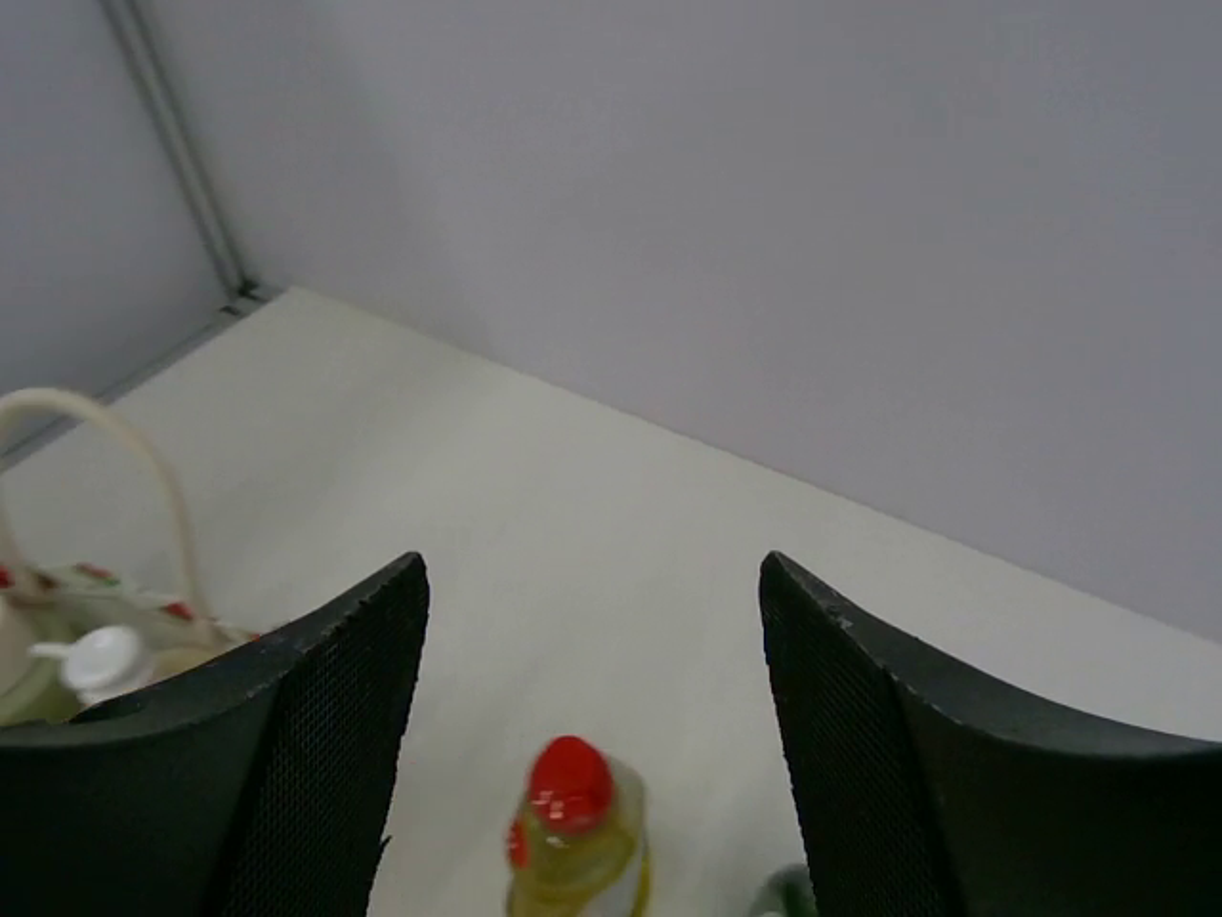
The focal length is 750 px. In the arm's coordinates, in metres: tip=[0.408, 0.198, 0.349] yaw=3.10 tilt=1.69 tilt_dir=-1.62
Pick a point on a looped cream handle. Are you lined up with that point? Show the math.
Looped cream handle: pixel (23, 402)
Spot straight below the gripper: (593, 875)
Error right in the image ≈ -0.246 m
Error up in the image ≈ 0.157 m
Image right, in the arm's axes = (cos(yaw), sin(yaw)) = (cos(3.10), sin(3.10)) = (-0.999, 0.042)
Image up, in the arm's axes = (-sin(yaw), cos(yaw)) = (-0.042, -0.999)
Move = error right · image right + error up · image up = -0.246 · (-0.999, 0.042) + 0.157 · (-0.042, -0.999) = (0.239, -0.167) m
New position = tip + move = (0.408, 0.198) + (0.239, -0.167) = (0.647, 0.031) m
Length of the move = √(0.239² + (-0.167)²) = 0.292 m
Lined up (within 0.02 m)? 0.292 ≥ 0.02, so no
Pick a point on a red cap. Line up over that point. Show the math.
Red cap: pixel (569, 788)
Spot straight below the gripper: (593, 875)
Error right in the image ≈ -0.009 m
Error up in the image ≈ 0.013 m
Image right, in the arm's axes = (cos(yaw), sin(yaw)) = (cos(3.10), sin(3.10)) = (-0.999, 0.042)
Image up, in the arm's axes = (-sin(yaw), cos(yaw)) = (-0.042, -0.999)
Move = error right · image right + error up · image up = -0.009 · (-0.999, 0.042) + 0.013 · (-0.042, -0.999) = (0.008, -0.013) m
New position = tip + move = (0.408, 0.198) + (0.008, -0.013) = (0.416, 0.185) m
Length of the move = √(0.008² + (-0.013)²) = 0.015 m
Lined up already (within 0.02 m)? 0.015 < 0.02, so yes
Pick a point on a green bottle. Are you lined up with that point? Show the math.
Green bottle: pixel (783, 889)
Spot straight below the gripper: (593, 875)
Error right in the image ≈ 0.077 m
Error up in the image ≈ 0.006 m
Image right, in the arm's axes = (cos(yaw), sin(yaw)) = (cos(3.10), sin(3.10)) = (-0.999, 0.042)
Image up, in the arm's axes = (-sin(yaw), cos(yaw)) = (-0.042, -0.999)
Move = error right · image right + error up · image up = 0.077 · (-0.999, 0.042) + 0.006 · (-0.042, -0.999) = (-0.077, -0.003) m
New position = tip + move = (0.408, 0.198) + (-0.077, -0.003) = (0.331, 0.195) m
Length of the move = √((-0.077)² + (-0.003)²) = 0.077 m
Lined up (within 0.02 m)? 0.077 ≥ 0.02, so no
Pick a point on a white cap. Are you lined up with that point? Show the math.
White cap: pixel (107, 663)
Spot straight below the gripper: (593, 875)
Error right in the image ≈ -0.211 m
Error up in the image ≈ 0.080 m
Image right, in the arm's axes = (cos(yaw), sin(yaw)) = (cos(3.10), sin(3.10)) = (-0.999, 0.042)
Image up, in the arm's axes = (-sin(yaw), cos(yaw)) = (-0.042, -0.999)
Move = error right · image right + error up · image up = -0.211 · (-0.999, 0.042) + 0.080 · (-0.042, -0.999) = (0.207, -0.089) m
New position = tip + move = (0.408, 0.198) + (0.207, -0.089) = (0.615, 0.109) m
Length of the move = √(0.207² + (-0.089)²) = 0.225 m
Lined up (within 0.02 m)? 0.225 ≥ 0.02, so no
